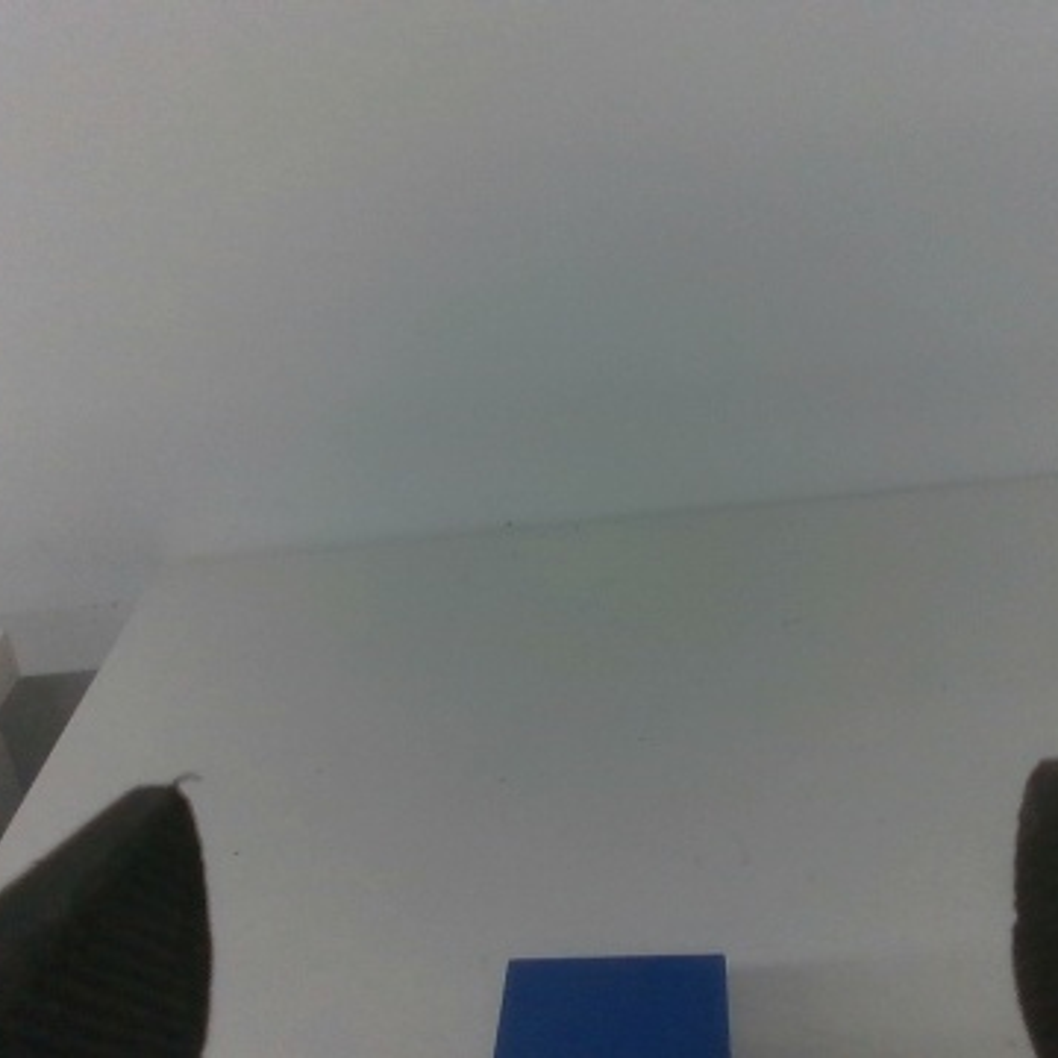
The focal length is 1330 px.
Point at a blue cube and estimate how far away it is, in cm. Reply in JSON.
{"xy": [615, 1003], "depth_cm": 29.3}
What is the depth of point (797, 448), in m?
0.63
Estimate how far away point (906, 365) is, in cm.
61.3
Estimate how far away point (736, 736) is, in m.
0.48
